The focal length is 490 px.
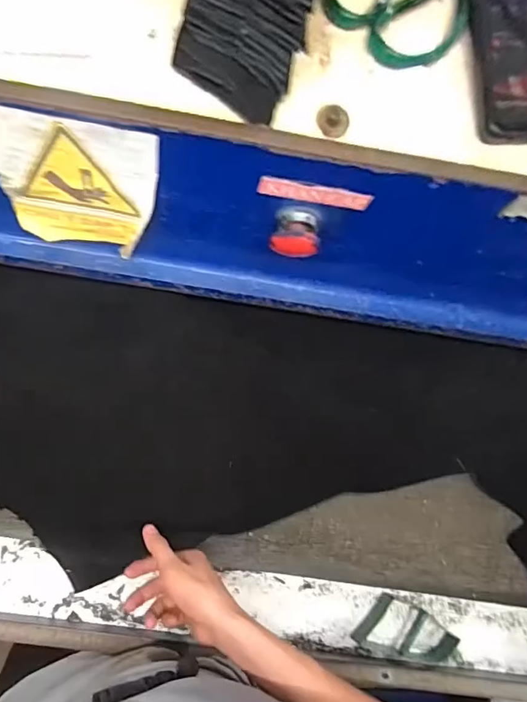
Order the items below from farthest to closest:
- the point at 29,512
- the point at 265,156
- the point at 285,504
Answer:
the point at 285,504, the point at 29,512, the point at 265,156

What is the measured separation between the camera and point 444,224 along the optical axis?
1.392 ft

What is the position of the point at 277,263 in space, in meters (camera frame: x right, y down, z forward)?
(0.009, -0.079, 0.504)

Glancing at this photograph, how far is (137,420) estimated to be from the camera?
0.545m

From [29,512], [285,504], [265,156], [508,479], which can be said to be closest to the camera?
[265,156]

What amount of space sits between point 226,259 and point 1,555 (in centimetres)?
43.2

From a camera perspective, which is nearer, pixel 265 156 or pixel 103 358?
pixel 265 156

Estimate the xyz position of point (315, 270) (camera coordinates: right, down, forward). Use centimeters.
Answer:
(4.6, -7.2, 50.8)

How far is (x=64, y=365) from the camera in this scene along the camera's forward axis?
0.527 m

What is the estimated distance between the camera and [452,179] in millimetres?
365

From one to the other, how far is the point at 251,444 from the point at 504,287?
0.298m

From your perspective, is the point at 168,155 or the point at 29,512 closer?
the point at 168,155

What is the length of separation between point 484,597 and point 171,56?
0.664 m

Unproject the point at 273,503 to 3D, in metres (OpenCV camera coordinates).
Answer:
(0.011, 0.187, 0.572)

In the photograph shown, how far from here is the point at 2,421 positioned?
1.668ft

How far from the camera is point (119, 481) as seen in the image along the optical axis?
531 mm

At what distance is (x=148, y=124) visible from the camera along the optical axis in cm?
33.6

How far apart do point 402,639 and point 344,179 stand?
0.542m

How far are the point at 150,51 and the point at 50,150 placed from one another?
93 mm

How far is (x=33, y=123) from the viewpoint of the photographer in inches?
13.52

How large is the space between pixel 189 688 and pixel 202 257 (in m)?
0.400

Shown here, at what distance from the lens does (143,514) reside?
528 mm

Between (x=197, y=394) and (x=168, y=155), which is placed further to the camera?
(x=197, y=394)
